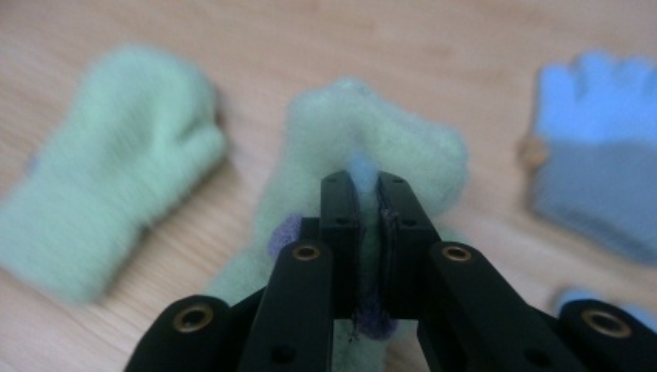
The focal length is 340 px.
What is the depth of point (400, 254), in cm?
7.3
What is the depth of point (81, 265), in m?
0.125
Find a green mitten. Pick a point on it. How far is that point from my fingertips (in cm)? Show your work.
Where the fingertips would meet: pixel (354, 205), depth ≈ 11.2 cm
Green mitten: pixel (135, 144), depth ≈ 14.6 cm
Forward = object depth − fingertip depth = 14.6 − 11.2 = 3.4 cm
Right of the fingertips ≈ -9.2 cm
Down from the fingertips ≈ -2.4 cm
Straight-line distance = √(forward² + right² + down²) = √(3.4² + (-9.2)² + (-2.4)²) = 10.1 cm
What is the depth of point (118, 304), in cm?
13.4
